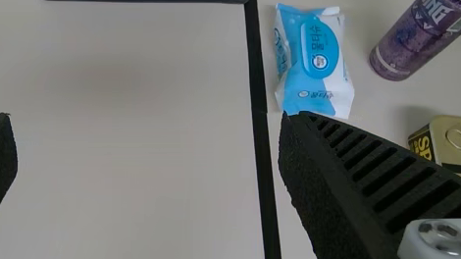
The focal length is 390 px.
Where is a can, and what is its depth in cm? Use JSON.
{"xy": [454, 0], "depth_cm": 36.3}
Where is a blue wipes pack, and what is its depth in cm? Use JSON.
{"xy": [315, 81], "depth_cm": 43.6}
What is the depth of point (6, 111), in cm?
46.6
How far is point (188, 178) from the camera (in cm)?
43.6
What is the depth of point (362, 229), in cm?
6.9
